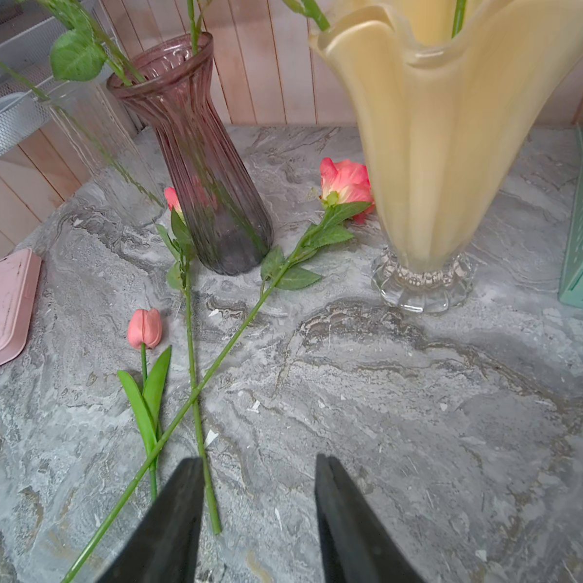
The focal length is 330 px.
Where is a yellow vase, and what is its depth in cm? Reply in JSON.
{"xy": [450, 98], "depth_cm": 15.4}
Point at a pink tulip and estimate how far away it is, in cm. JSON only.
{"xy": [145, 329], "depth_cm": 36.2}
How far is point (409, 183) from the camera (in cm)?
21.4
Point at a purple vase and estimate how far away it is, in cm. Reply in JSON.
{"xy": [227, 217], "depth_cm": 35.4}
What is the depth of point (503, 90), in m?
0.156
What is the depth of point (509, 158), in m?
0.193
